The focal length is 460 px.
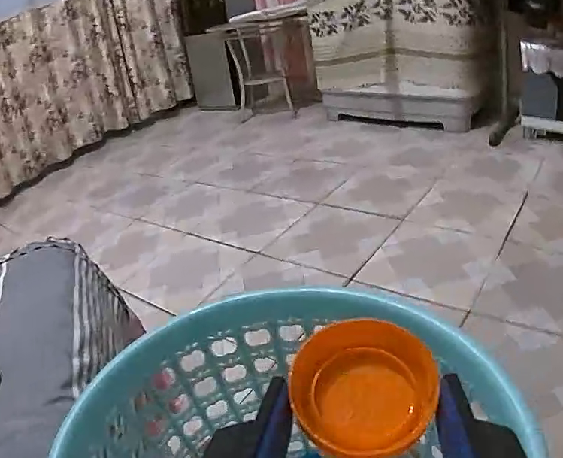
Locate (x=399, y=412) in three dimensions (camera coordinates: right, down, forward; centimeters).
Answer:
(2.8, 4.5, 10.6)

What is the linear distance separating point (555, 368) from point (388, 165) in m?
1.039

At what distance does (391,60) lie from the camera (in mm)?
1834

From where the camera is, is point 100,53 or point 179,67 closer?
point 100,53

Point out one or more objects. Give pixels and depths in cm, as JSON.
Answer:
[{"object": "orange plastic lid", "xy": [364, 389], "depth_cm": 11.1}]

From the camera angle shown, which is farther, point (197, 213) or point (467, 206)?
point (197, 213)

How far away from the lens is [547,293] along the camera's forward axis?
0.917 meters

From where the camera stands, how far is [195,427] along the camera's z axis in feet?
0.988

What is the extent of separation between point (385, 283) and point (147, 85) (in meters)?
2.321

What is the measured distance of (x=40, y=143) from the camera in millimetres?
2398

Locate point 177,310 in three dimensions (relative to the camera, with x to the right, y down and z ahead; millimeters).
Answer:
(-268, 200, 1145)

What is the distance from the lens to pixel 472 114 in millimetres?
1810

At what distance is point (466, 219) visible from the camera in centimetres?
123.8

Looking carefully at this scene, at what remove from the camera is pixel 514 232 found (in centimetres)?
114.1

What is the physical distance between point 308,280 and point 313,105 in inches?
62.42

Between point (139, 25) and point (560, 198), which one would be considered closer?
point (560, 198)

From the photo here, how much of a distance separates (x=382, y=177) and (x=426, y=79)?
1.813 ft

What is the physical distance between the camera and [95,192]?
2029 millimetres
